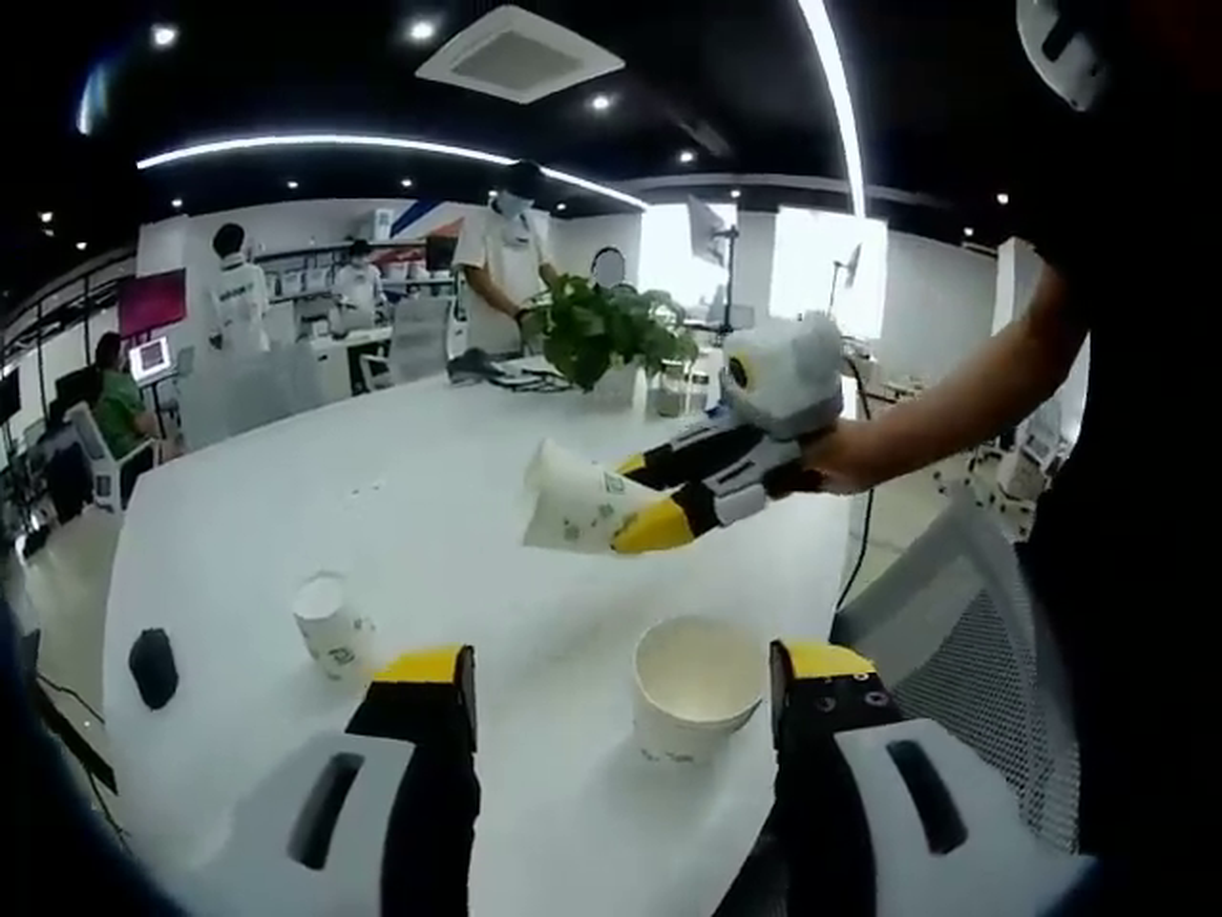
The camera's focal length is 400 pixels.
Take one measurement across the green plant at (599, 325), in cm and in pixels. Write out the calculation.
Physical size ≈ 30.7 cm
Endpoints: (543, 342), (673, 305)
Apparent size = √((673 − 543)² + (342 − 305)²) = 135 px
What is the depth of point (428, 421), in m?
0.81
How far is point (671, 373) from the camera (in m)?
0.89
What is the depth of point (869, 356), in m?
2.90
